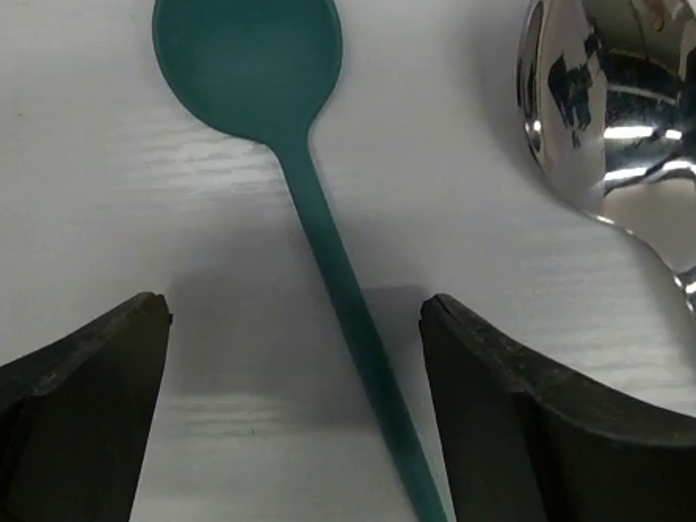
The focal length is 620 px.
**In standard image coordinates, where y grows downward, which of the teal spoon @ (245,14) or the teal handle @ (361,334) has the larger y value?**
the teal handle

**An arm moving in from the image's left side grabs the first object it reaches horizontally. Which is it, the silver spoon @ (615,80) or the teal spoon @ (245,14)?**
the teal spoon

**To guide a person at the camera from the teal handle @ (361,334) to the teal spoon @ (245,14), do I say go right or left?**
left

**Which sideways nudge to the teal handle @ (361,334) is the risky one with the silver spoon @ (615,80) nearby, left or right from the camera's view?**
right

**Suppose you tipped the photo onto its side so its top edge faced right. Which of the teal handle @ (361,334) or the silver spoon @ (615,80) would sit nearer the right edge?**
the silver spoon

